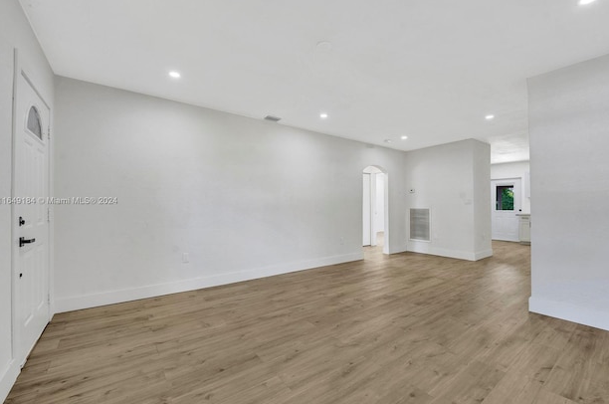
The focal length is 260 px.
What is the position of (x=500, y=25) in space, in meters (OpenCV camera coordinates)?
(1.70, -1.54, 2.19)

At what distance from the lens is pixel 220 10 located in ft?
6.86

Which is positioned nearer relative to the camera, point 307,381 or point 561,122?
point 307,381

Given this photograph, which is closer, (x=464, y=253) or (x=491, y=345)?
(x=491, y=345)

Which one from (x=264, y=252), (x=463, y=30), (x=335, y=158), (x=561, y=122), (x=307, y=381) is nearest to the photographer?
(x=307, y=381)

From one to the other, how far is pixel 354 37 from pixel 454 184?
5.23 metres

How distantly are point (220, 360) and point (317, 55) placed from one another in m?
3.03

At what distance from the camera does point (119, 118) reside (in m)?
3.48

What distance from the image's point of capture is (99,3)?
2.04 meters

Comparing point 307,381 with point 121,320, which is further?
point 121,320

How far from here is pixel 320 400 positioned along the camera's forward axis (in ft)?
5.48

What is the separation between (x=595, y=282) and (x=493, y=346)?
1.49m

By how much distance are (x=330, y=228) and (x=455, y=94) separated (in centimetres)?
334

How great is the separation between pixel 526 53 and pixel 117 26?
3.97 m

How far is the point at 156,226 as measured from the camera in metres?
3.70

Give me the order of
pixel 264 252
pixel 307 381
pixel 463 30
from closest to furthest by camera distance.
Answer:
pixel 307 381 → pixel 463 30 → pixel 264 252

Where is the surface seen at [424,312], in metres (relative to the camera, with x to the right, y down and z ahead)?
(1.46, 1.34, 3.07)

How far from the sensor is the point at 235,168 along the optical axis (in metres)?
4.41

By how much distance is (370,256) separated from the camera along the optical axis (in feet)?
21.6

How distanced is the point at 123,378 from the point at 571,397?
3160 millimetres

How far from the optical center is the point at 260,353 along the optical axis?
225 centimetres

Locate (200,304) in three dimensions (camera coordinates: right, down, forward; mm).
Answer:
(-1364, 1355, 3386)

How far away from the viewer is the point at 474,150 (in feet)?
19.5
